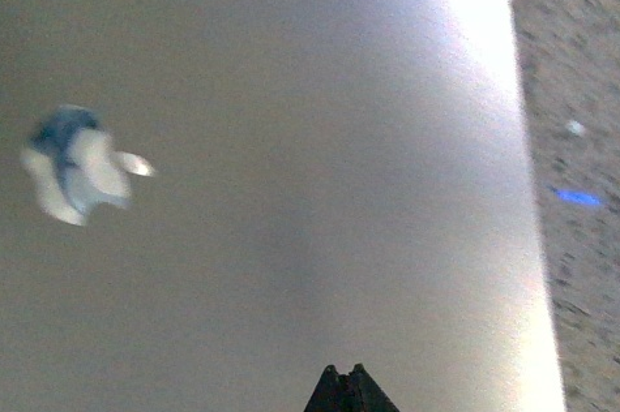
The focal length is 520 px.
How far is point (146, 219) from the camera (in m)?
0.14
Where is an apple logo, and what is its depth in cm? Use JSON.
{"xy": [76, 167], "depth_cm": 14.4}
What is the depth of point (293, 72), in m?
0.12
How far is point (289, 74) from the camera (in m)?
0.12
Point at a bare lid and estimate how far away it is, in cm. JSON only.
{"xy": [265, 254], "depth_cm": 13.5}
